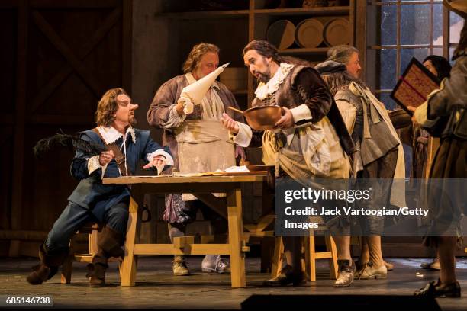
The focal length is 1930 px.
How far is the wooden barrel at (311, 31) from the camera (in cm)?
1629.7
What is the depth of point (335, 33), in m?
16.109
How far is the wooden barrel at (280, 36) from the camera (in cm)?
1656.2
